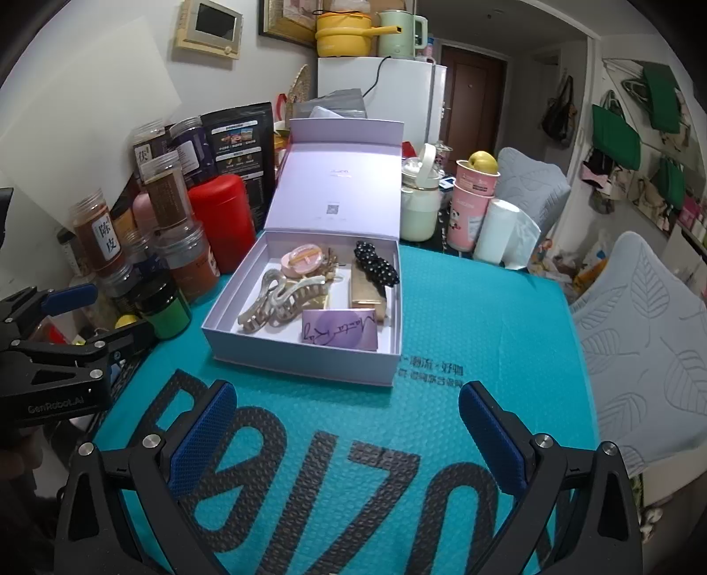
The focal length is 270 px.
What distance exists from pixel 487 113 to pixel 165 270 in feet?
12.976

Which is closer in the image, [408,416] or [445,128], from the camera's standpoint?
[408,416]

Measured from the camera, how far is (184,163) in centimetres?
34.0

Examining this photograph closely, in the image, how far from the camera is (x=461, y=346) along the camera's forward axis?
33.5 cm

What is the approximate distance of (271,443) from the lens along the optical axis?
0.240 metres

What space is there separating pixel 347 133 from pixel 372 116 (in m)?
0.600

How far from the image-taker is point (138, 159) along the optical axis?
0.933 ft

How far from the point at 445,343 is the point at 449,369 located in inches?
1.61

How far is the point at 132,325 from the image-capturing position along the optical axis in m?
0.126

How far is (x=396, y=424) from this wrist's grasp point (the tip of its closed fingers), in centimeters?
16.6

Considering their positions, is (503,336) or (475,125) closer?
(503,336)

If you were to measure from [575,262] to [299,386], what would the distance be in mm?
2301

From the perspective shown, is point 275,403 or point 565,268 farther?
point 565,268

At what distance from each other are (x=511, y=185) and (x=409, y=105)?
1.640ft

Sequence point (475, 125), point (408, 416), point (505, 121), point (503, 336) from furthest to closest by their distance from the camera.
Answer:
point (475, 125) > point (505, 121) > point (503, 336) > point (408, 416)

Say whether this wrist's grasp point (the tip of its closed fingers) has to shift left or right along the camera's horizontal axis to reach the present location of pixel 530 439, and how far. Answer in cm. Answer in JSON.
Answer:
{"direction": "right", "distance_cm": 5.7}

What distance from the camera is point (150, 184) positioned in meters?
0.267

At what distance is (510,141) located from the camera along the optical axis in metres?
2.411

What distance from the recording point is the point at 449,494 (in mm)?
201

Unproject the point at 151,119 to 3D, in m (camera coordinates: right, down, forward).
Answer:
(-0.341, -0.317, 0.297)

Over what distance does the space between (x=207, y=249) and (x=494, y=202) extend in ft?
1.599

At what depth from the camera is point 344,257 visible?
44.4 cm

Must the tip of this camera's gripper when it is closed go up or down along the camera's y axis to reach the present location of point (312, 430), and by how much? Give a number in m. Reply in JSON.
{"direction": "down", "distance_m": 0.094}

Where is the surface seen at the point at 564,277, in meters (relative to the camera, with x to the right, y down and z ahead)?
(1.657, -0.188, 1.600)

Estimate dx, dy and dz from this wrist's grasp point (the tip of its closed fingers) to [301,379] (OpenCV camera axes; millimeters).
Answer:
(-54, 51, 168)

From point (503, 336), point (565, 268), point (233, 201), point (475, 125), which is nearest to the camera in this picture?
point (503, 336)

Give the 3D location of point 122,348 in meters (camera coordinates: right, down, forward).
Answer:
(-0.126, 0.026, 0.112)
